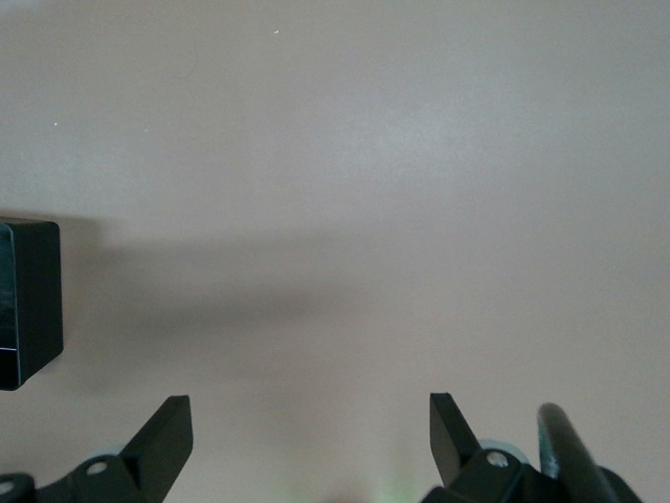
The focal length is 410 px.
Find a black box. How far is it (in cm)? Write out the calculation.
Position in the image: (31, 304)
Edge pixels: (31, 220), (31, 375)
Apparent size = 375 − 220 = 155 px
Real size ≈ 23.0 cm
Distance from the camera = focal length × real size ÷ apparent size = 410 × 23.0 ÷ 155 = 60.8 cm
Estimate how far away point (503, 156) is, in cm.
59.4
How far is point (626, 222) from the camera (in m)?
0.60
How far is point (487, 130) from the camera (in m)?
0.59
